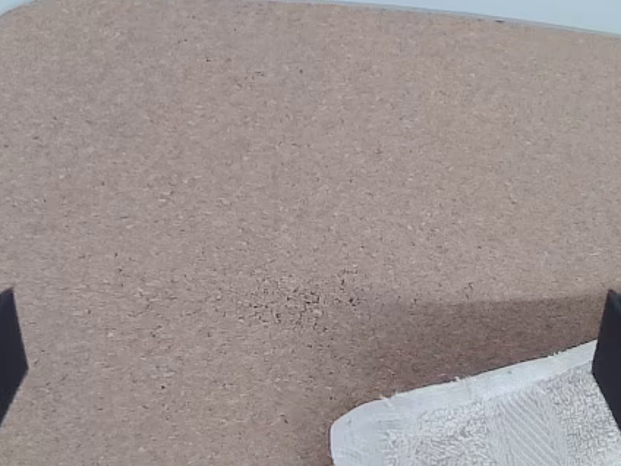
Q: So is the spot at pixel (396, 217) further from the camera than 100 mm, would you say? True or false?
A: True.
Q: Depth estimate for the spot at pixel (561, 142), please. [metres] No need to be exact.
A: 0.31 m.
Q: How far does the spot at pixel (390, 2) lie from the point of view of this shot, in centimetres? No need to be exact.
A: 31 cm.
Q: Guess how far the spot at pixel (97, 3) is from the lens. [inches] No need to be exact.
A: 11 in.
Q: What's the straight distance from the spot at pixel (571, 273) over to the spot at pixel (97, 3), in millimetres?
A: 208 mm.
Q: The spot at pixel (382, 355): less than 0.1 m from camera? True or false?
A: False.
